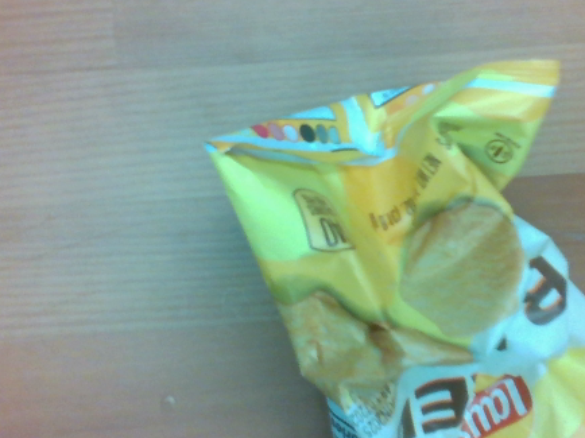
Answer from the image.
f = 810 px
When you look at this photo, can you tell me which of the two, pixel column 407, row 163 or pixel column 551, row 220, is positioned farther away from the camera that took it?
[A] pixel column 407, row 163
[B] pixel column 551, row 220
[B]
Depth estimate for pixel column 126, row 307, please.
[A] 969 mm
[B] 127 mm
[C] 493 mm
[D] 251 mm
[D]
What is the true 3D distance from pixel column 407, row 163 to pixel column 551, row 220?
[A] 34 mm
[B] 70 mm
[B]
